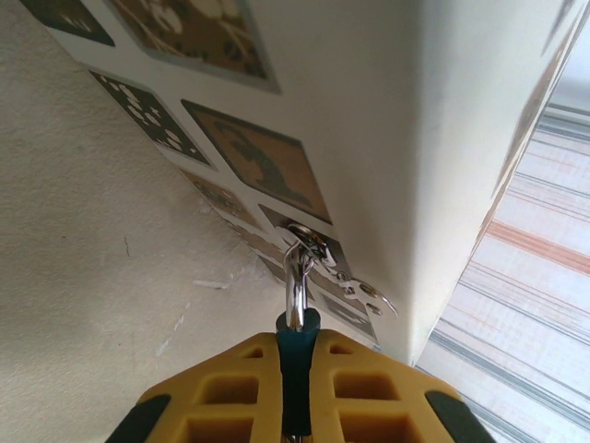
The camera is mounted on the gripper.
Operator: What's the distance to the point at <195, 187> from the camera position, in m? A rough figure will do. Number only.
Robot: 0.13
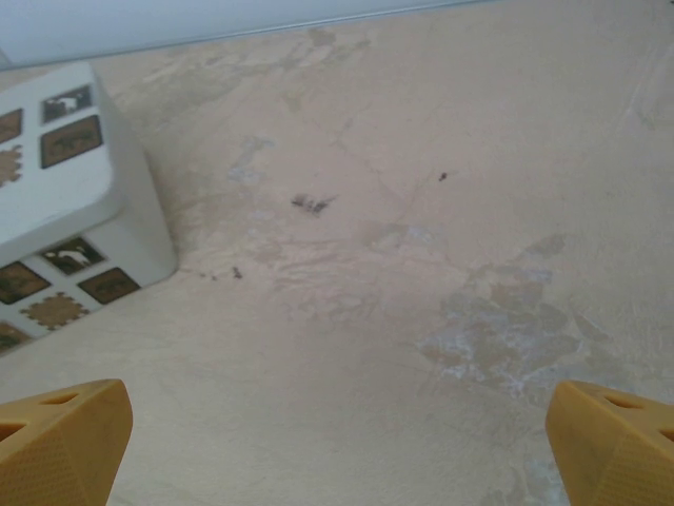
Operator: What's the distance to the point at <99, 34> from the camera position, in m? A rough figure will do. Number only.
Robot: 0.56
